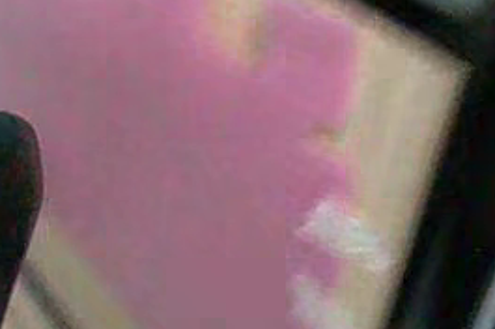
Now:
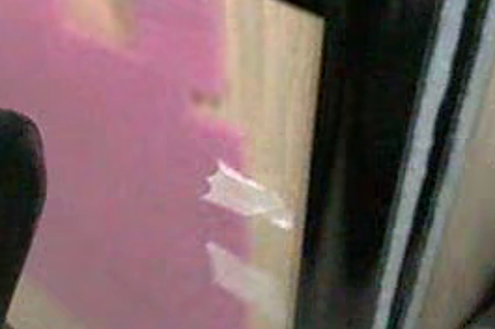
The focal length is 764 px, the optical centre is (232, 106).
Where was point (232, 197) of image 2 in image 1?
[332, 233]
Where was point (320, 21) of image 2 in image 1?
[456, 75]
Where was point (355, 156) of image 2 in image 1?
[469, 212]
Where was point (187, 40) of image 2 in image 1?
[317, 72]
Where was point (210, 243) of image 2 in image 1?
[298, 276]
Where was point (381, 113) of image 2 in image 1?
out of view
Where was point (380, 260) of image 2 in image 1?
[472, 323]
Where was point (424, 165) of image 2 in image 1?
out of view
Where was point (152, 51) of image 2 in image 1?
[279, 78]
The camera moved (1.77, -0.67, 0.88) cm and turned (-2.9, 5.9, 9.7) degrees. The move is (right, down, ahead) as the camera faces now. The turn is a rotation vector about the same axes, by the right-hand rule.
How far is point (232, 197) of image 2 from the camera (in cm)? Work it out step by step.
Match in image 1: (332, 233)
Lens distortion: small
With the camera's turn undone = (332, 233) rotated by (2.9, -5.9, -9.7) degrees = (269, 181)
Parallax in x = 269 - 232 = 37 px
Pixels from centre = 269 - 232 = 37 px
Depth = (focal length * move right - pixels from centre * move ahead) / parallax = (764 * 1.77 - 37 * 0.88) / 37 = (1352.28 - 32.56) / 37 = 1319.72 / 37 = 35.7 cm
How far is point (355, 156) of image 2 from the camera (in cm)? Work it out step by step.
Match in image 1: (469, 212)
Lens distortion: small
With the camera's turn undone = (469, 212) rotated by (2.9, -5.9, -9.7) degrees = (395, 137)
Parallax in x = 395 - 355 = 40 px
Pixels from centre = 395 - 232 = 163 px
Depth = (focal length * move right - pixels from centre * move ahead) / parallax = (764 * 1.77 - 163 * 0.88) / 40 = (1352.28 - 143.44) / 40 = 1208.84 / 40 = 30.2 cm
